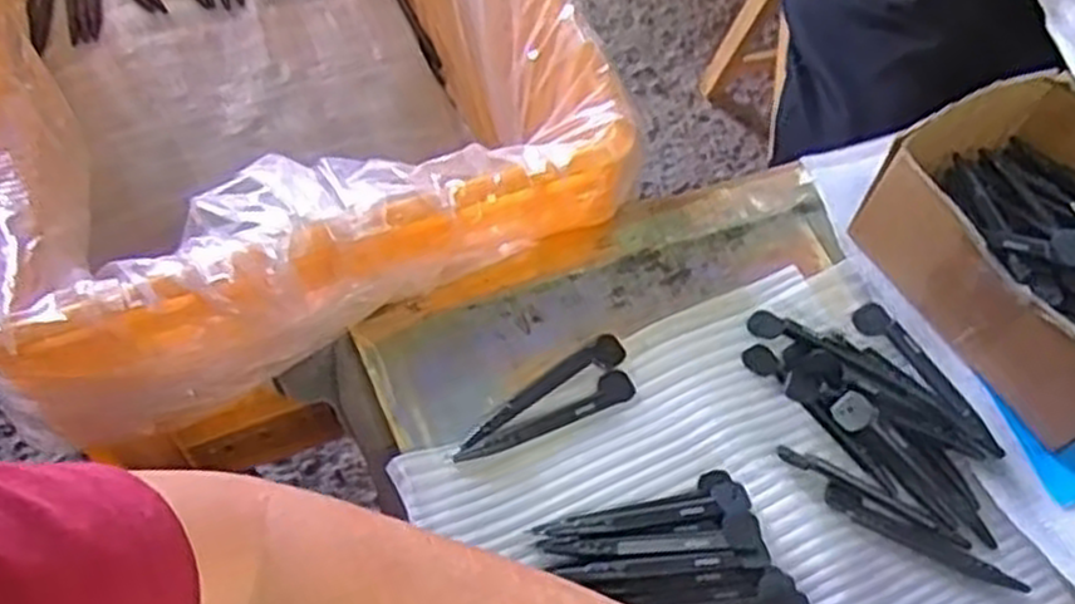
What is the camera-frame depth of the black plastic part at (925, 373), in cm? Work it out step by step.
Edges: (859, 306), (1002, 456)
Physical size across the line of sight ≈ 10.5 cm
Apparent size = sqrt((1002 - 859)^2 + (456 - 306)^2) = 207 px
Focal length ≈ 950 px
Depth = focal length * physical size / apparent size = 950 * 10.5 / 207 = 48.2 cm
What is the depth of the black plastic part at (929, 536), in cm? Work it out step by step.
Edges: (824, 485), (1027, 593)
Physical size across the line of sight ≈ 11.0 cm
Apparent size = sqrt((1027 - 824)^2 + (593 - 485)^2) = 230 px
Depth = focal length * physical size / apparent size = 950 * 11.0 / 230 = 45.4 cm
